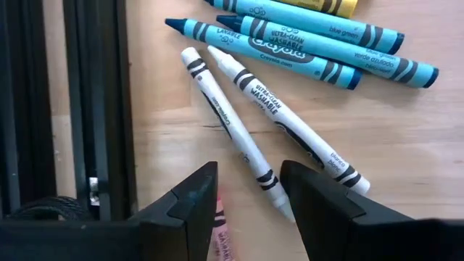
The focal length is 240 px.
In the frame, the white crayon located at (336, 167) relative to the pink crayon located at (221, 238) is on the right.
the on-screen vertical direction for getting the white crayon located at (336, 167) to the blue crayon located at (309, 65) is up
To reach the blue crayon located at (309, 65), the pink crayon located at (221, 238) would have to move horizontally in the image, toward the right.
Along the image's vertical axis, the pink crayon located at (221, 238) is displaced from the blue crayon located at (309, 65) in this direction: down.
